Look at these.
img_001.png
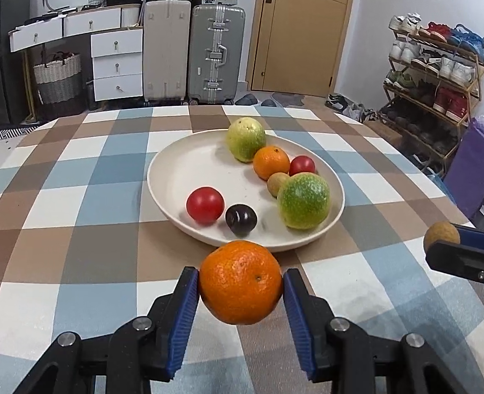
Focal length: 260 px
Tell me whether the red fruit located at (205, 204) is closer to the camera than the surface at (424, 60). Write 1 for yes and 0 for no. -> 1
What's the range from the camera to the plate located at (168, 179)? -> approximately 10.3 inches
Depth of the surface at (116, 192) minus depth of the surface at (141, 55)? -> approximately -45.3 inches
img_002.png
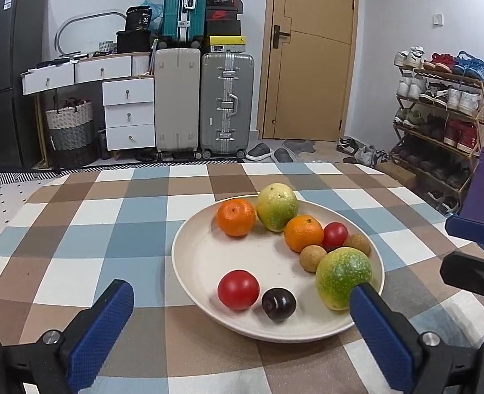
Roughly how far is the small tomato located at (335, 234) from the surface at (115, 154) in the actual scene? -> approximately 69.9 inches
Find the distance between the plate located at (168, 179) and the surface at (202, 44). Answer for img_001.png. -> approximately 60.5 inches
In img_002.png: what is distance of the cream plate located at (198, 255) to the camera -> approximately 9.6 inches
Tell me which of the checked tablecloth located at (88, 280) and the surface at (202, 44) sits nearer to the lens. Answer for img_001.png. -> the checked tablecloth located at (88, 280)
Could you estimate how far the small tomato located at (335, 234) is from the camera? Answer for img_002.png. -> approximately 10.0 inches
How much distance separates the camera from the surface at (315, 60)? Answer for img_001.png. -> approximately 85.8 inches
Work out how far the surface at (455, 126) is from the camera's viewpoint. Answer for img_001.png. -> approximately 40.8 inches
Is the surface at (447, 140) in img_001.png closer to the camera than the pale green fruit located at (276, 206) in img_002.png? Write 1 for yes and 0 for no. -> 0
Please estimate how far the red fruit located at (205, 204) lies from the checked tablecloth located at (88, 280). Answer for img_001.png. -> approximately 4.5 inches
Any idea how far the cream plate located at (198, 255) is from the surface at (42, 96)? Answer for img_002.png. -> approximately 79.2 inches
